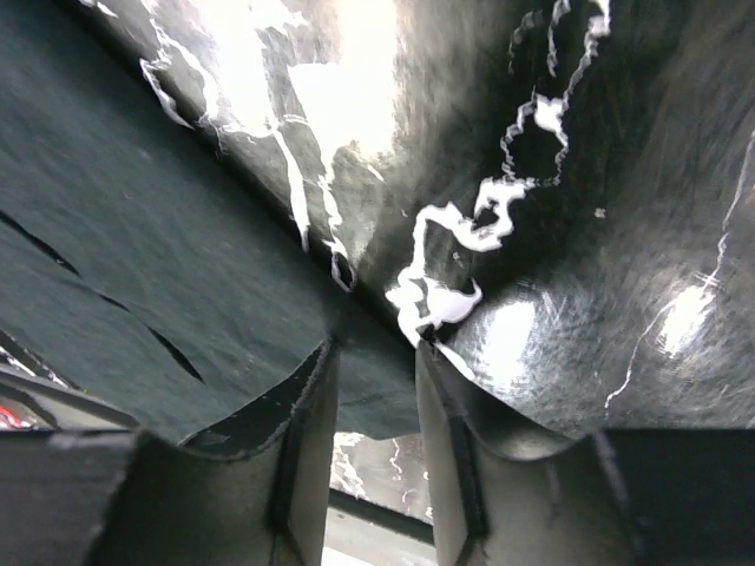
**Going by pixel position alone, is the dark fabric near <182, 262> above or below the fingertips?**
The dark fabric near <182, 262> appears above the fingertips in the image.

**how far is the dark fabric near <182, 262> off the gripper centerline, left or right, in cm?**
For the dark fabric near <182, 262>: 7 centimeters left.

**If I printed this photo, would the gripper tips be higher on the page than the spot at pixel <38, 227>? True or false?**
False.

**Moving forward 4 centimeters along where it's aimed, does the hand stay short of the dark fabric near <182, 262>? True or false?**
False.

